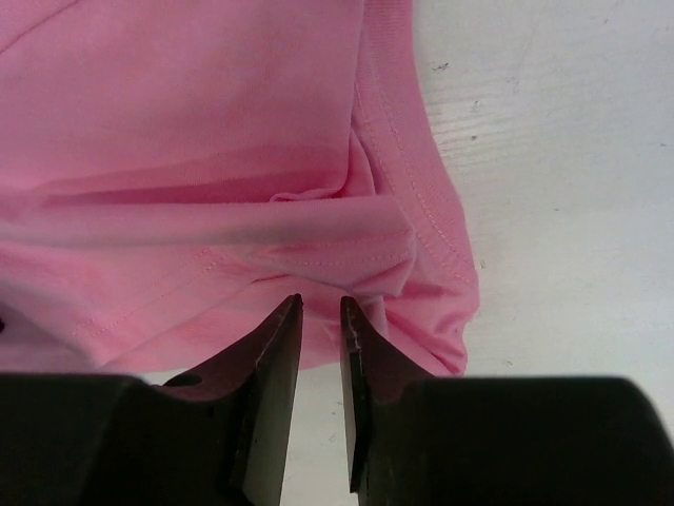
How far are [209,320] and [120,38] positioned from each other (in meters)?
0.119

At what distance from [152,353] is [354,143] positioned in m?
0.148

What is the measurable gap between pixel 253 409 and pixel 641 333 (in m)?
0.202

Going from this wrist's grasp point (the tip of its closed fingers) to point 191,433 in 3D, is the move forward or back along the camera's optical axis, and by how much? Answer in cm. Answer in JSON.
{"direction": "back", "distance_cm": 9.7}

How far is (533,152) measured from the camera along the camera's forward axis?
0.493ft

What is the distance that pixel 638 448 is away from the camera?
0.030 m

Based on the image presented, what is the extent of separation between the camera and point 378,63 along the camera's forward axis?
5.31 inches

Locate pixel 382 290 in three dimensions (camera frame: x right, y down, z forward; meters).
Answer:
(0.018, 0.013, 0.168)

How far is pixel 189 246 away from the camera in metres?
0.171

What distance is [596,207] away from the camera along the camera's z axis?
0.530ft

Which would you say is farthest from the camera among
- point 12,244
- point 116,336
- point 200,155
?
point 116,336

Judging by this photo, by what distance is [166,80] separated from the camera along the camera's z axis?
0.451ft

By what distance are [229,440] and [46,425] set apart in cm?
4.2

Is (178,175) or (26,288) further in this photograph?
(26,288)

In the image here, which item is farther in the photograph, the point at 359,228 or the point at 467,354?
the point at 467,354

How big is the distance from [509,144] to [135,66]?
132 millimetres

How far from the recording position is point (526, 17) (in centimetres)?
12.6

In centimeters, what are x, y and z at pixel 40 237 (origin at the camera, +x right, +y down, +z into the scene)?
(-12.3, -0.9, 16.9)

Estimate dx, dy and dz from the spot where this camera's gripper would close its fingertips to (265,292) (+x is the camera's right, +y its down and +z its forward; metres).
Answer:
(-0.025, -0.002, 0.031)

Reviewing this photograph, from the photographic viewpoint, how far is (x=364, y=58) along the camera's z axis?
13.4cm

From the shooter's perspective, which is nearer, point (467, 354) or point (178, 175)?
point (178, 175)

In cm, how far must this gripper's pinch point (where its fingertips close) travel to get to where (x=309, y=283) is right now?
2.6

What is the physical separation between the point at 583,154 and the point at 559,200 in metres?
0.019

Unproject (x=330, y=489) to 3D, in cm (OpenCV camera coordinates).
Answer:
(-0.5, 16.6, 29.5)

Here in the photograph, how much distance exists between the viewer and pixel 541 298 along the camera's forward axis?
0.189 m

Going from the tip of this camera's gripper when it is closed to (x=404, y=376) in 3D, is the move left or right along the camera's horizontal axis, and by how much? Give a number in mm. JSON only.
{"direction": "right", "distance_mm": 19}

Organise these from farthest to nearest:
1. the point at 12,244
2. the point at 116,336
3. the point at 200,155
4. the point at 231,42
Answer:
the point at 116,336 → the point at 12,244 → the point at 200,155 → the point at 231,42
